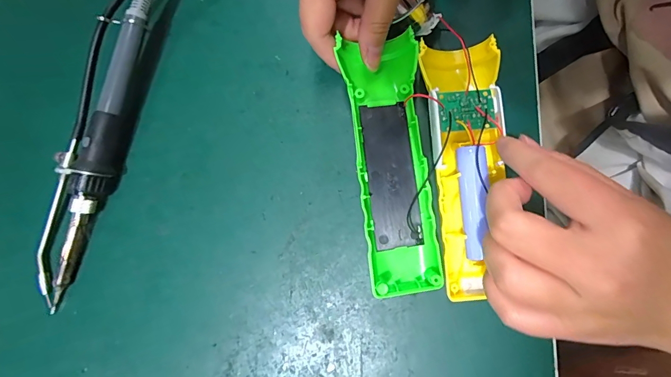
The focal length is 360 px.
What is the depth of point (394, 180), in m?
0.221
